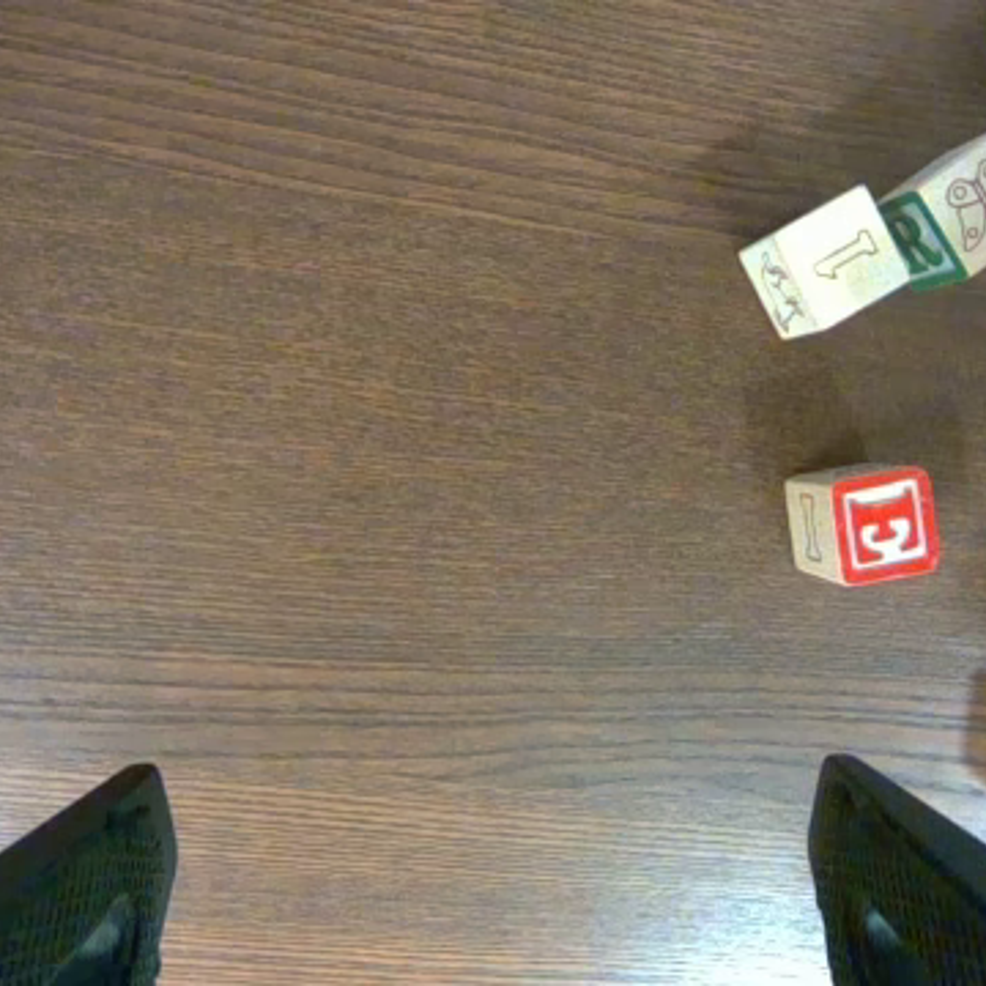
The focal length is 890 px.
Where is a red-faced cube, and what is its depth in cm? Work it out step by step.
Position in the image: (864, 524)
Edges: (791, 535), (935, 514)
Apparent span = √((935 − 791)² + (535 − 514)²) = 146 px
Actual span ≈ 4.1 cm
Depth = focal length × actual span / apparent span = 890 × 4.1 / 146 = 25.0 cm
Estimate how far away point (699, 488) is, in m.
0.277
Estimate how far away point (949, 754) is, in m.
0.291
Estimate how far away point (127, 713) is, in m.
0.263
